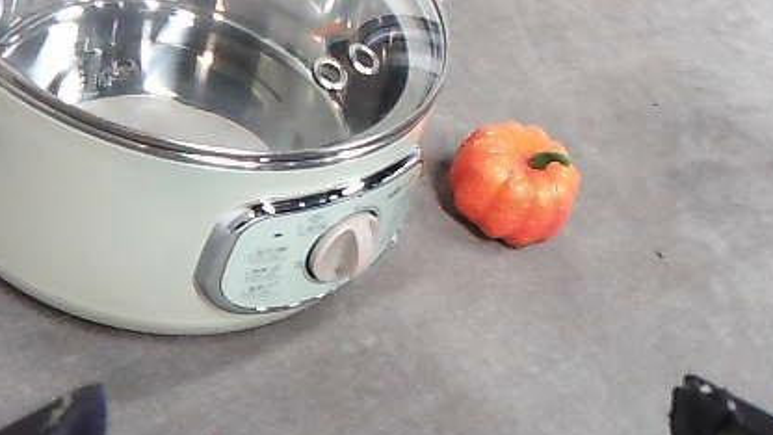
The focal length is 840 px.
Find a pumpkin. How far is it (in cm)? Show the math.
Position in the image: (513, 183)
Edges: (462, 143), (566, 222)
Apparent size = √((566 - 462)² + (222 - 143)²) = 131 px
Physical size ≈ 8.2 cm
Depth = focal length × physical size / apparent size = 840 × 8.2 / 131 = 52.6 cm
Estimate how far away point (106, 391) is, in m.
0.394
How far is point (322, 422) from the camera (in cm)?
41.9
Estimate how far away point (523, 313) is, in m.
0.512
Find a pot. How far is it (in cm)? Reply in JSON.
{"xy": [119, 183], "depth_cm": 32.4}
